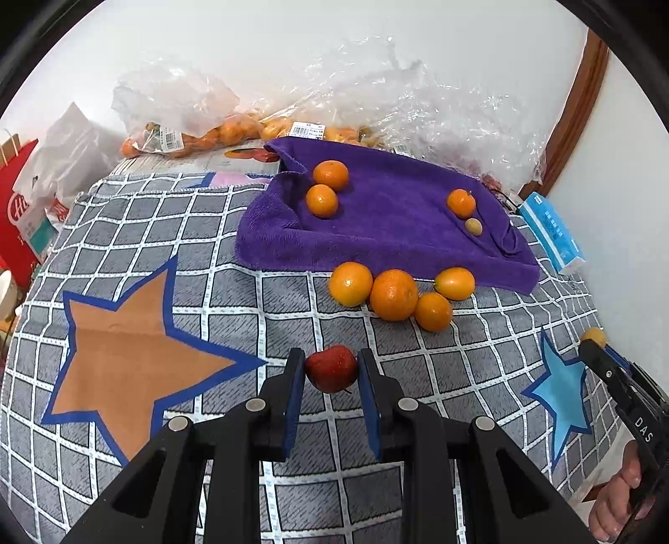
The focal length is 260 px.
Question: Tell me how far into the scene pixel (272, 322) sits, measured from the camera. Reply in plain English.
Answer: Maybe 18.4cm.

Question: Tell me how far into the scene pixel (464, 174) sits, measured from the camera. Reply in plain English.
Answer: Maybe 37.7cm.

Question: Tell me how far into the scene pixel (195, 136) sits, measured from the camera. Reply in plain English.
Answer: Maybe 26.8cm.

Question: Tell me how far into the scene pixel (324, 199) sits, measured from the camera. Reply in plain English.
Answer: Maybe 24.0cm.

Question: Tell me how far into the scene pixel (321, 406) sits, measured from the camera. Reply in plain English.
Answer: Maybe 15.0cm.

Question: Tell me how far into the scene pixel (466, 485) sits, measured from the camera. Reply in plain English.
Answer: Maybe 5.2cm.

